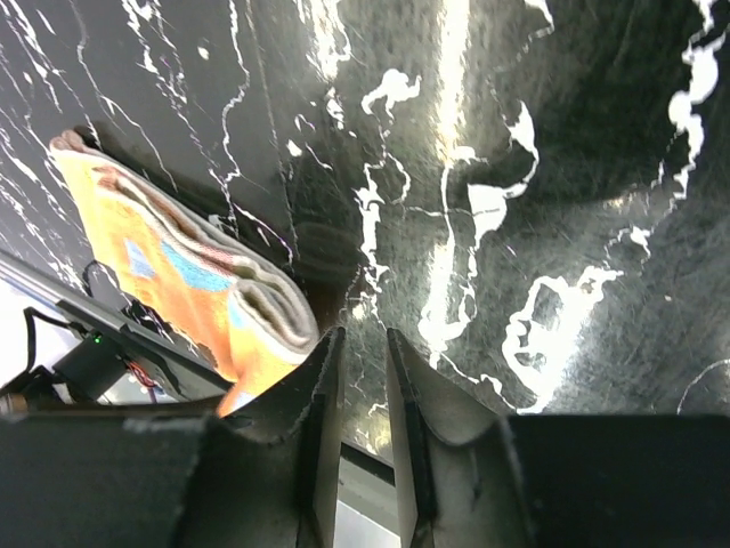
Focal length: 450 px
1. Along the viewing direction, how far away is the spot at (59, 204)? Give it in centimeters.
About 35.2 cm
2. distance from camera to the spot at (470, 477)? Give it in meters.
About 0.048 m
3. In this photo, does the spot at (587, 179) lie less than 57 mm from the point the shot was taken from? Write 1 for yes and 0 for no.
0
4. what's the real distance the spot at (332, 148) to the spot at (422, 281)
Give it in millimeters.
About 65 mm
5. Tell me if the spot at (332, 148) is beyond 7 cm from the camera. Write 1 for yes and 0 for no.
1
